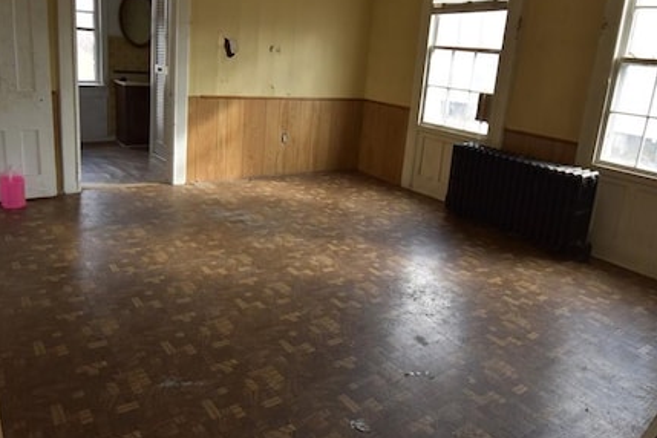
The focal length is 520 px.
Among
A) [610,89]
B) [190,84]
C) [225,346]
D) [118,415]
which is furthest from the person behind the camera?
[190,84]

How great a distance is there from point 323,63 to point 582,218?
3.33 m

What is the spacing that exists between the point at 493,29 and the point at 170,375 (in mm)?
4224

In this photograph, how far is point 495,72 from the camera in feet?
16.0

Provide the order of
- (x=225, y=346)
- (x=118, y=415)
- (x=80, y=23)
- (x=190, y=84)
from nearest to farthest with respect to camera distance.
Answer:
(x=118, y=415) < (x=225, y=346) < (x=190, y=84) < (x=80, y=23)

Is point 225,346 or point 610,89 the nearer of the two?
point 225,346

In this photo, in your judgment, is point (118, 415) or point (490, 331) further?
point (490, 331)

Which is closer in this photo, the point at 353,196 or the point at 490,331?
the point at 490,331

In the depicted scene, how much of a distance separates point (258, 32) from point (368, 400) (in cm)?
425

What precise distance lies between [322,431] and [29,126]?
11.9ft

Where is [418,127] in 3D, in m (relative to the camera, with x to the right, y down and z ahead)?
(1.01, -1.02, 5.73)

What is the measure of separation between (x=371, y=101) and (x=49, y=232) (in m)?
3.91

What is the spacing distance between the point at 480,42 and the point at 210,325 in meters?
3.83

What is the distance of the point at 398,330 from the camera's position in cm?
288

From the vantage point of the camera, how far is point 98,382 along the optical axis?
2267mm

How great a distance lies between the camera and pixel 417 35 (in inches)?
221

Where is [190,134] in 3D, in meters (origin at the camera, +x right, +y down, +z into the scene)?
(-1.40, -0.87, 5.30)

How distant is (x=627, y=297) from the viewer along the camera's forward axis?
3578mm

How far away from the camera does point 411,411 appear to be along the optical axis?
2.25m

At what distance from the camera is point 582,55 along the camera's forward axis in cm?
418

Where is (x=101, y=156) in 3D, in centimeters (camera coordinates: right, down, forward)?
(-272, -75, 629)

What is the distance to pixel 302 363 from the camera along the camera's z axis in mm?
2508

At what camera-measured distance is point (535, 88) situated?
15.0 ft
